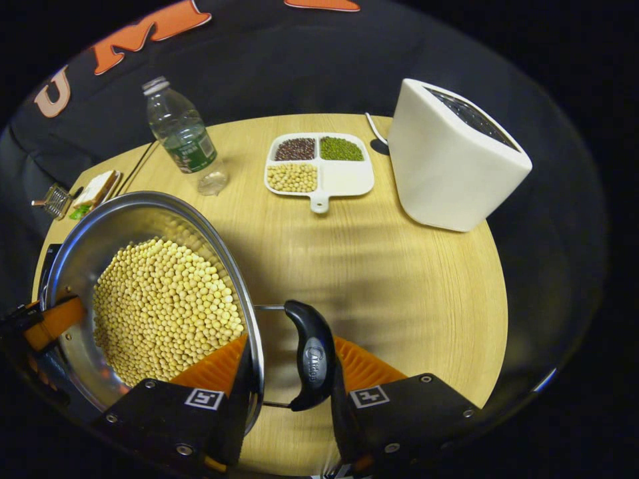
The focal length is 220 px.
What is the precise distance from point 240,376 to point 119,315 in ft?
0.591

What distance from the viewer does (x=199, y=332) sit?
5.41 inches

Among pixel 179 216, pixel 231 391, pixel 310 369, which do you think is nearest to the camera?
pixel 231 391

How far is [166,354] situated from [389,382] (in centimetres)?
17.8

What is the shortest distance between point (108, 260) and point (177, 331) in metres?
0.134

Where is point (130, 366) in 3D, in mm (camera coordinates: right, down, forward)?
(-179, 146, 107)

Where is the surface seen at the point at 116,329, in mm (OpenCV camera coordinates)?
(-206, 109, 125)

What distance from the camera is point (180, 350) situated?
127 millimetres

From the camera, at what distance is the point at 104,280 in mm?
143

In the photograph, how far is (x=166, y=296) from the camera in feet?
0.489

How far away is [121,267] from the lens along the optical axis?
15.4cm

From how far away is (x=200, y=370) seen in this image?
7.3cm

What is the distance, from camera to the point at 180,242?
0.549ft

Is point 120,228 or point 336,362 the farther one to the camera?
point 120,228

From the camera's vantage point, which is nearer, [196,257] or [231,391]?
[231,391]

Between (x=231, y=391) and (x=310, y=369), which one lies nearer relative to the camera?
(x=231, y=391)

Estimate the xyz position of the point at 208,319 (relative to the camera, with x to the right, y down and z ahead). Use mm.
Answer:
(-86, 73, 142)

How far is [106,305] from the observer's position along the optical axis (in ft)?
0.436

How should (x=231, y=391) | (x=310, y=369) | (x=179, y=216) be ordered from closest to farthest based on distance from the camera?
(x=231, y=391)
(x=310, y=369)
(x=179, y=216)

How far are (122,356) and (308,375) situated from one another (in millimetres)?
200

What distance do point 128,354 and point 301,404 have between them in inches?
7.21

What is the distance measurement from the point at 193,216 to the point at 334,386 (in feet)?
0.476

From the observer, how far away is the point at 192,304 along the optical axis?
14.8 centimetres
